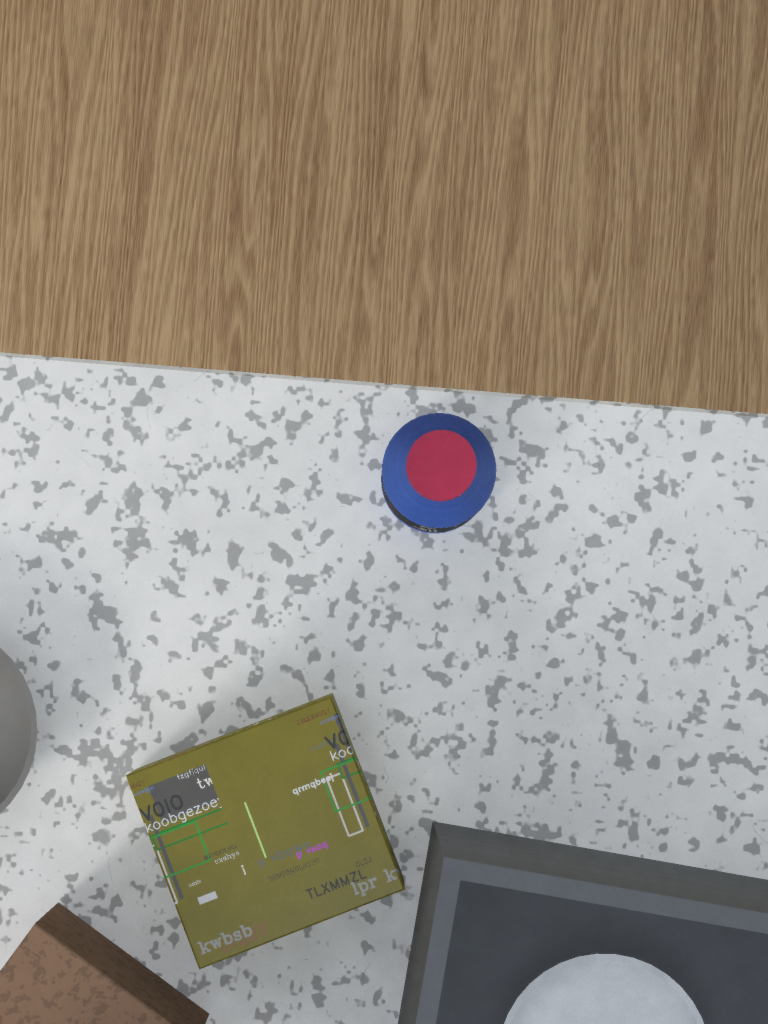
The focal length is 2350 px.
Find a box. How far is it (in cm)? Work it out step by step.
Location: (266, 831)
Opposite edges: (162, 870), (369, 791)
Size in pixels = √((369 - 162)² + (870 - 791)²) = 222 px
True size ≈ 9.9 cm
Distance from the camera = focal length × true size / size in pixels = 2350 × 9.9 / 222 = 104.8 cm
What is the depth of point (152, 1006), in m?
1.031
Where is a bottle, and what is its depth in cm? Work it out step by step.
Location: (437, 473)
Opposite edges: (438, 413), (438, 532)
Size in pixels = 532 - 413 = 119 px
True size ≈ 5.3 cm
Distance from the camera = focal length × true size / size in pixels = 2350 × 5.3 / 119 = 104.7 cm
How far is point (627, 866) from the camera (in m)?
1.044
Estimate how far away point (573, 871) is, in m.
0.973
